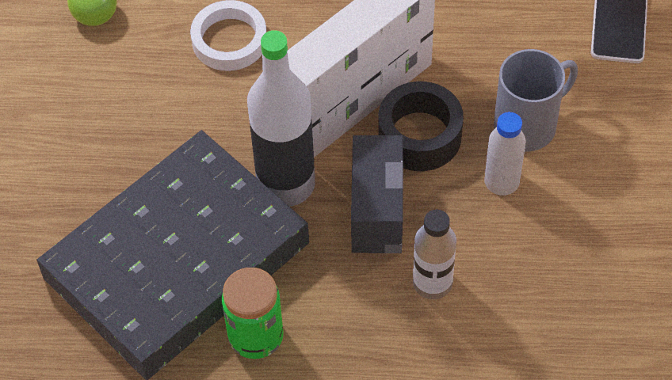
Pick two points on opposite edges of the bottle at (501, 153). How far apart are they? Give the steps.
Real size ~ 4.5 cm
Edges: (487, 151), (523, 156)
Size in pixels = sqrt((523 - 487)**2 + (156 - 151)**2) = 36 px
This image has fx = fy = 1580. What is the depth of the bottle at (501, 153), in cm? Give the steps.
Depth = focal length * real size / size in pixels = 1580 * 4.5 / 36 = 197.5 cm
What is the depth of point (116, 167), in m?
2.068
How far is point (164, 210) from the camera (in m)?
1.971
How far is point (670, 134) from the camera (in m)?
2.079
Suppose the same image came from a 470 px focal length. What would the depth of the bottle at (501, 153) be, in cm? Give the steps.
Depth = focal length * real size / size in pixels = 470 * 4.5 / 36 = 58.8 cm
